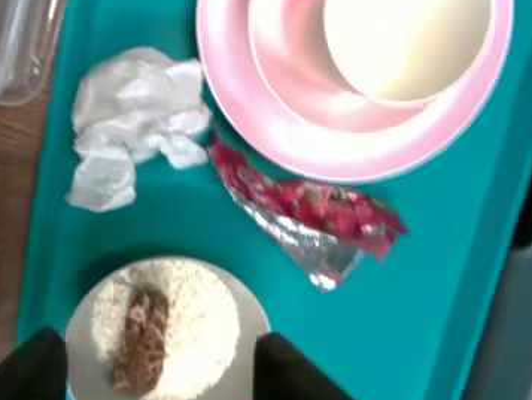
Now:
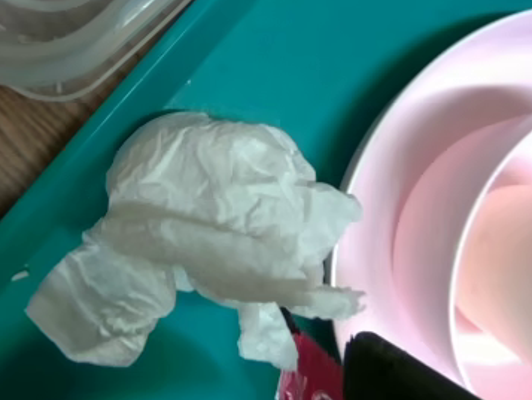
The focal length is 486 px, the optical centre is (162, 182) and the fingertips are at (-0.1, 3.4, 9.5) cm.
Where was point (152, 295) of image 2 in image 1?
[122, 164]
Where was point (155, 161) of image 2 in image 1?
[85, 100]
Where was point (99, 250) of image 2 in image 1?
[90, 159]
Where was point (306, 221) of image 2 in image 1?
[169, 87]
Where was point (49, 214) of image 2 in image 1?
[58, 155]
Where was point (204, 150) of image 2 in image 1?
[101, 81]
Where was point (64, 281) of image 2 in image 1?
[81, 181]
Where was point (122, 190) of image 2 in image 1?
[77, 122]
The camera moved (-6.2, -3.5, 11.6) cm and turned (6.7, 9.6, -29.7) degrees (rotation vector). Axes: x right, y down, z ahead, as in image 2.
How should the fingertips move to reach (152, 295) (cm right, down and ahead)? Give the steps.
Match in image 1: (122, 164)
Lens distortion: small
With the camera's turn undone = (122, 164) rotated by (-6.7, -9.6, 29.7) degrees = (42, 180)
Shift in y = 180 - 295 = -115 px
Pixels from centre = 180 - 182 = -2 px
Depth = (focal length * move down - pixels from centre * move ahead) / shift = (486 * (-3.5) - (-2) * 11.6) / (-115) = (-1701 - (-23.2)) / (-115) = -1677.8 / (-115) = 14.6 cm
Right of the camera = (x - centre x) * depth / focal length = (152 - 162) * 14.6 / 486 = -0.3 cm
Down from the camera = (y - centre y) * depth / focal length = (295 - 182) * 14.6 / 486 = 3.4 cm
Offset = (right, down, depth) - fingertips = (-0.3, 3.4, 14.6) - (-0.1, 3.4, 9.5) = (-0.2, 0.0, 5.1) cm
If I closed now, would that point be between the fingertips? no
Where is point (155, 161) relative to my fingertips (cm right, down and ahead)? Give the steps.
Match in image 1: (85, 100)
Lens distortion: small
With the camera's turn undone = (85, 100) rotated by (-6.7, -9.6, 29.7) degrees = (42, 105)
Shift in x = 42 - 155 = -113 px
Pixels from centre = 42 - 162 = -120 px
Depth = (focal length * move right - pixels from centre * move ahead) / shift = (486 * (-6.2) - (-120) * 11.6) / (-113) = (-3013.2 - (-1392)) / (-113) = -1621.2 / (-113) = 14.3 cm
Right of the camera = (x - centre x) * depth / focal length = (155 - 162) * 14.3 / 486 = -0.2 cm
Down from the camera = (y - centre y) * depth / focal length = (161 - 182) * 14.3 / 486 = -0.6 cm
Offset = (right, down, depth) - fingertips = (-0.2, -0.6, 14.3) - (-0.1, 3.4, 9.5) = (-0.1, -4.0, 4.8) cm
If I closed now, would that point be between the fingertips? no
